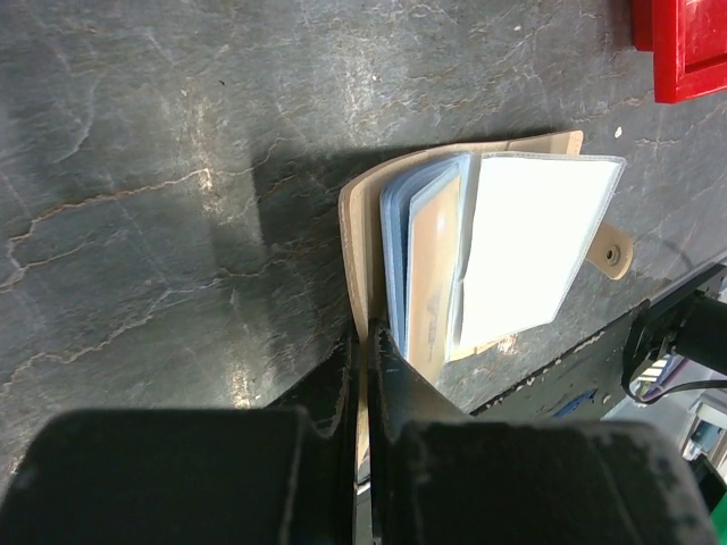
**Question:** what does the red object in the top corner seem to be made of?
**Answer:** shiny plastic, it looks like

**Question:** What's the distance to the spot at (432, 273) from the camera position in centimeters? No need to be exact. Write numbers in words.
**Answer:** Fourteen centimetres

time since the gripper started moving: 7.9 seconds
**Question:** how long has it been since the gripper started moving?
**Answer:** it's been 7.9 seconds.

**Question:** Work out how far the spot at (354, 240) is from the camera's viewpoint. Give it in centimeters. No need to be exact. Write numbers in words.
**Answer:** Twelve centimetres

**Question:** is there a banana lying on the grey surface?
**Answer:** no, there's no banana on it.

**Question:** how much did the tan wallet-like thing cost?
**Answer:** can't tell from the photo

